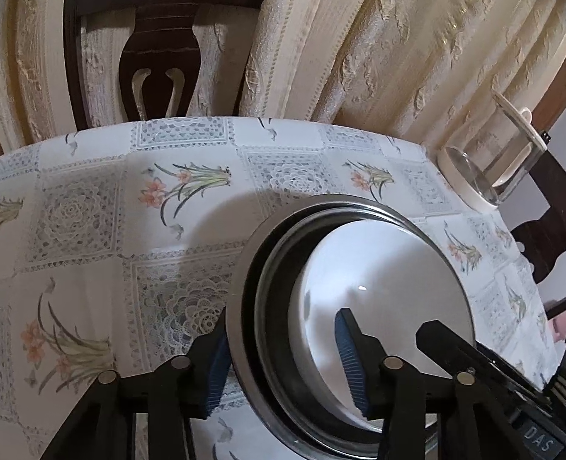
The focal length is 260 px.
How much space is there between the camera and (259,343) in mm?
94

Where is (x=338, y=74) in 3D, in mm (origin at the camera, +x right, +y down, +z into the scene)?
(116, -333, 464)

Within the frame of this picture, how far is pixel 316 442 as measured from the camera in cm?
7.5

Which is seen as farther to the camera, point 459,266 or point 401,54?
point 401,54

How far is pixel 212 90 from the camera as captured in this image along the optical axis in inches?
19.46

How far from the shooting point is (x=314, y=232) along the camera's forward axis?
0.137 m

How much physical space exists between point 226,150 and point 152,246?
4.58 inches

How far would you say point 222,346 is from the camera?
3.44 inches

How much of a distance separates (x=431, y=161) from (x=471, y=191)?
8.7 cm

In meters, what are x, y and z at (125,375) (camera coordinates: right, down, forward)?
(-0.088, 0.078, 0.105)

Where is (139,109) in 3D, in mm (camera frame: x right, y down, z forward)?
(-291, -250, 419)

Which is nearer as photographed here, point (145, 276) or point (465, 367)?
point (465, 367)

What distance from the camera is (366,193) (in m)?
0.254

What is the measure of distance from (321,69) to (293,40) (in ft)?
0.257

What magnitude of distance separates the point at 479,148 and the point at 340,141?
1.111 feet

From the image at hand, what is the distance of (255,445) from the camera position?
0.104m

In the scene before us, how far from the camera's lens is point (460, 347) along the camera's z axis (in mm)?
94

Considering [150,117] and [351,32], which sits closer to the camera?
[351,32]

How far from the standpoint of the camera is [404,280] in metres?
0.154

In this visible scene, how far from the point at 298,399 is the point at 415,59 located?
70.7 centimetres

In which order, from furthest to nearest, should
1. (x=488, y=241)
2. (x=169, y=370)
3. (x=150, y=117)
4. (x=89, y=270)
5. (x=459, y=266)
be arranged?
(x=150, y=117) → (x=488, y=241) → (x=459, y=266) → (x=89, y=270) → (x=169, y=370)

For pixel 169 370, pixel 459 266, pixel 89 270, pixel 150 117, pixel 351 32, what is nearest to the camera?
pixel 169 370

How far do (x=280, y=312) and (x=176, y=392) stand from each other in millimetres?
57
